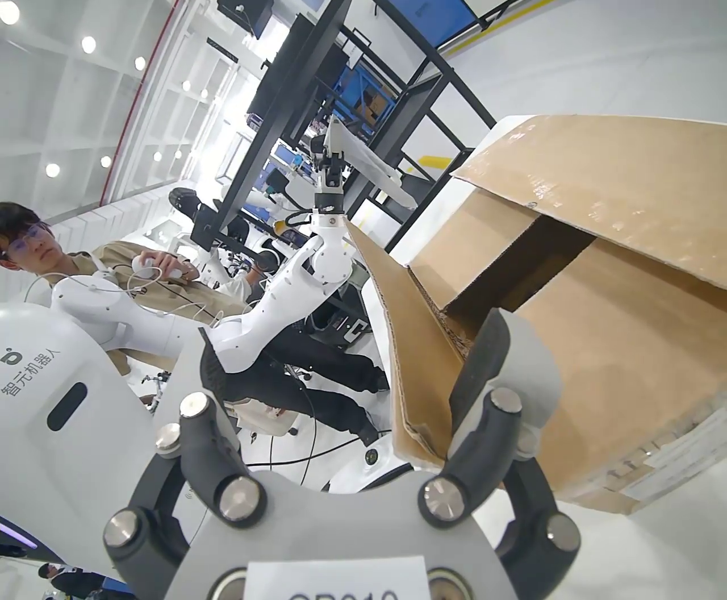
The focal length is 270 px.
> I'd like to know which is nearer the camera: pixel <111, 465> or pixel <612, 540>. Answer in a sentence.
Of pixel <111, 465> and pixel <612, 540>, nearest the camera position is pixel <612, 540>.
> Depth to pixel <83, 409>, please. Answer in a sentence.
Pixel <83, 409> has a depth from the camera of 0.343 meters.
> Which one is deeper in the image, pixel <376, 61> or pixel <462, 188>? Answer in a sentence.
Between pixel <462, 188> and pixel <376, 61>, the greater distance from the camera belongs to pixel <376, 61>.
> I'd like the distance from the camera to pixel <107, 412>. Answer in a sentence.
Pixel <107, 412> sits 0.373 meters from the camera.
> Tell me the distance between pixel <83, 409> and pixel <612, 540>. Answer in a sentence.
A string stretched from pixel <83, 409> to pixel <612, 540> would measure 0.587 meters.
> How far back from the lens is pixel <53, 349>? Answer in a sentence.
The distance between the lens and pixel <53, 349> is 0.333 meters.
